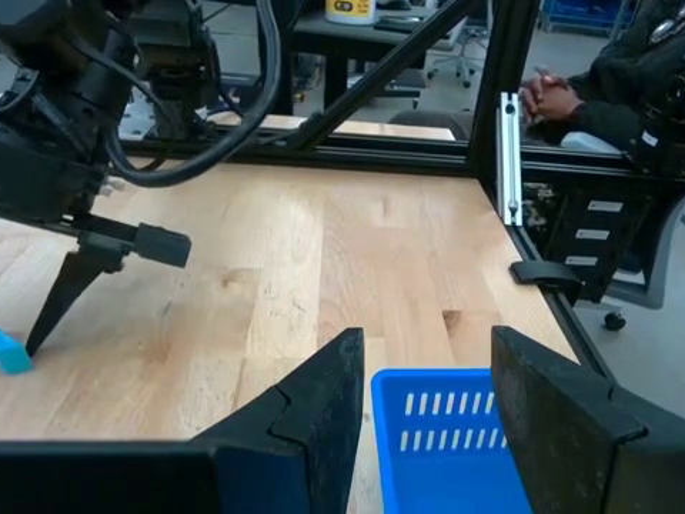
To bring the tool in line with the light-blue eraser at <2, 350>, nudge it left.
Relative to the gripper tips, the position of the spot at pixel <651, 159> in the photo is higher.
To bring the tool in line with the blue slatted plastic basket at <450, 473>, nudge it right.
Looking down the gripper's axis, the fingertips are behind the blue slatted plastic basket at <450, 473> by 3.6 inches.
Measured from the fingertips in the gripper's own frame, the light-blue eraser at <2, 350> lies 8.8 inches left, 3.1 inches down and 5.0 inches forward.
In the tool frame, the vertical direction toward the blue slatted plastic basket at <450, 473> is down.
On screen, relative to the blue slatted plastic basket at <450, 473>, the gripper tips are higher.
